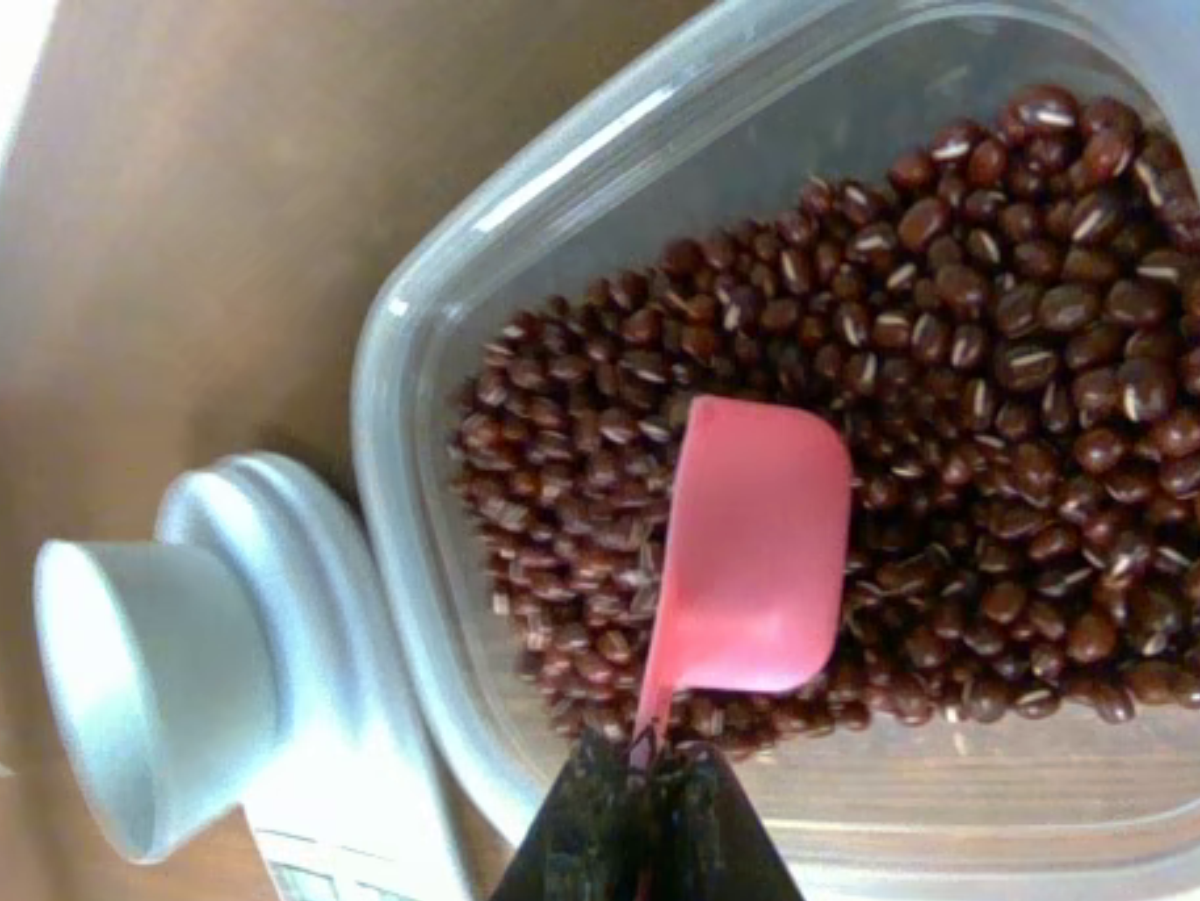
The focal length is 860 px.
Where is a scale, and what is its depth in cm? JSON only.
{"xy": [227, 671], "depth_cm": 28.9}
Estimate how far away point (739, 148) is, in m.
0.126
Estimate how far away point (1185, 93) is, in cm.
7.6
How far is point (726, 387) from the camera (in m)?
0.150
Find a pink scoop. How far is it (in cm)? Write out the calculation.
Position in the image: (762, 487)
Edge pixels: (735, 688), (779, 408)
Size in pixels = sqrt((779 - 735)^2 + (688 - 408)^2) = 283 px
Actual size: about 3.9 cm
Depth = focal length * actual size / size in pixels = 860 * 3.9 / 283 = 11.9 cm
